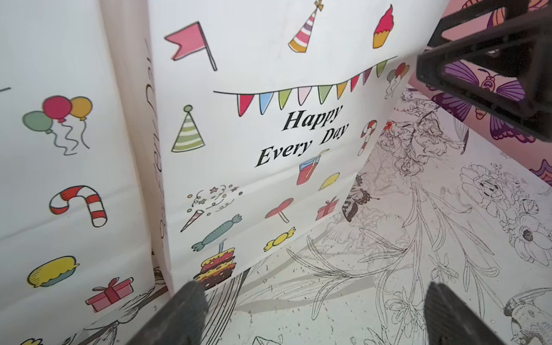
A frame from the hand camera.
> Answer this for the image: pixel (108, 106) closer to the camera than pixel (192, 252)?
Yep
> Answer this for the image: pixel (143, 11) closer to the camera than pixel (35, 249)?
Yep
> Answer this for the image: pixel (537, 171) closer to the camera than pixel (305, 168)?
Nope
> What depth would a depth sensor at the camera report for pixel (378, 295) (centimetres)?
32.9
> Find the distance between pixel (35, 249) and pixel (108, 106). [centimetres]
9.8
